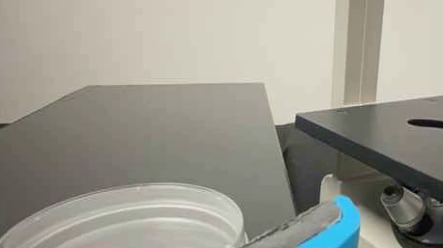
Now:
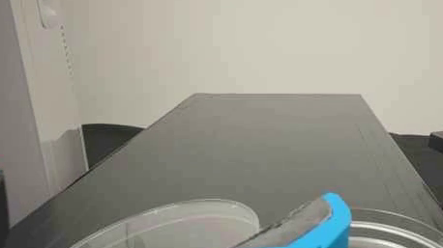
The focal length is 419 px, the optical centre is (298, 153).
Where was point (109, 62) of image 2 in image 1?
[9, 56]
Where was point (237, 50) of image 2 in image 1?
[149, 42]
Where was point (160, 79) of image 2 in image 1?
[67, 74]
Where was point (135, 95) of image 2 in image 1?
[41, 91]
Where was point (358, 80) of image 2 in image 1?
[276, 71]
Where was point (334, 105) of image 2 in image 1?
[232, 94]
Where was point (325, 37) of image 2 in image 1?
[240, 27]
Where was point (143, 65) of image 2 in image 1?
[47, 59]
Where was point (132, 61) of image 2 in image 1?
[35, 55]
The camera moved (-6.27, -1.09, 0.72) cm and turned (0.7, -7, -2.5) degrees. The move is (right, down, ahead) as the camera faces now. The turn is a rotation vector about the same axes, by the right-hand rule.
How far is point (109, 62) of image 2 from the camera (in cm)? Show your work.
Match in image 1: (9, 56)
Lens distortion: too large to triangulate
Estimated depth ≈ 101.5 cm
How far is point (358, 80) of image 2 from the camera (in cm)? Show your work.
Match in image 1: (276, 71)
Lens distortion: small
Without the rotation = (276, 71) rotated by (-0.7, 7, 2.5) degrees = (331, 76)
Parallax in x = 331 − 358 = -27 px
Pixels from centre = 331 − 298 = 33 px
Depth = (focal length × move right − pixels from centre × move ahead) / parallax = (419 × (-6.27) − 33 × 0.72) / (-27) = (-2627.13 − 23.76) / (-27) = -2650.89 / (-27) = 98.2 cm
